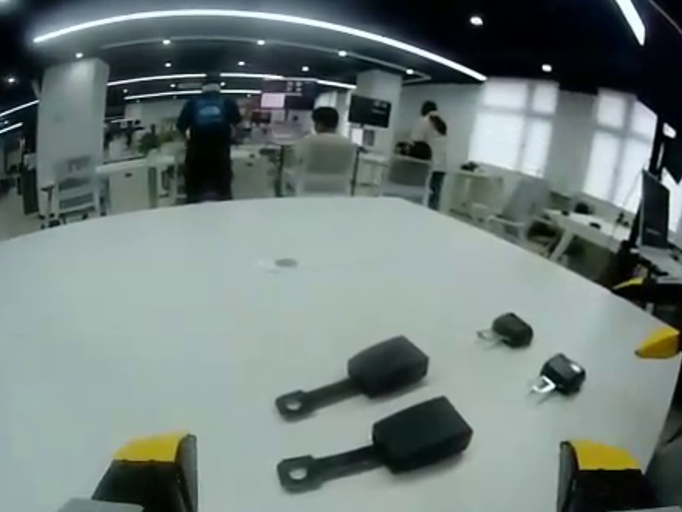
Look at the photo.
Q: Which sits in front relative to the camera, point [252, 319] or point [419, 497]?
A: Point [419, 497]
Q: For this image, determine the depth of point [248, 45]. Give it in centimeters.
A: 420.3cm
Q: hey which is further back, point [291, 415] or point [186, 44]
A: Point [186, 44]
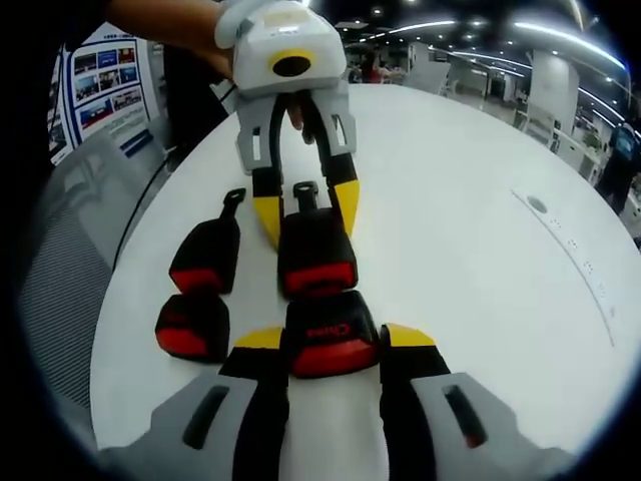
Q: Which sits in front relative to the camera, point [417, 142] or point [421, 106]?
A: Point [417, 142]
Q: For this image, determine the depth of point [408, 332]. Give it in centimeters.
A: 9.1cm
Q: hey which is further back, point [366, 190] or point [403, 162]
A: Point [403, 162]
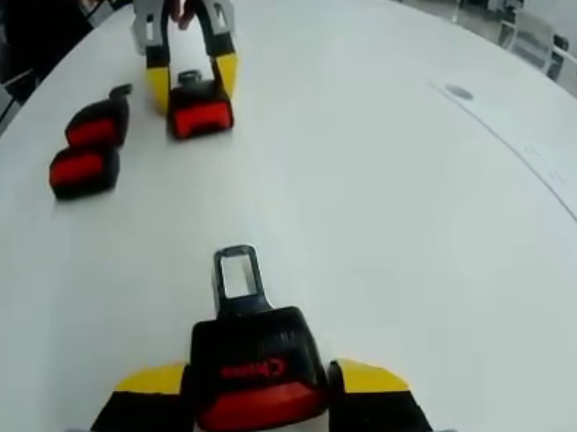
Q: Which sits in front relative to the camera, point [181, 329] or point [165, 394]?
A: Point [165, 394]
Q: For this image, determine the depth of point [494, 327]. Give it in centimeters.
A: 13.9cm
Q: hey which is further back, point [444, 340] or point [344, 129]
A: Point [344, 129]
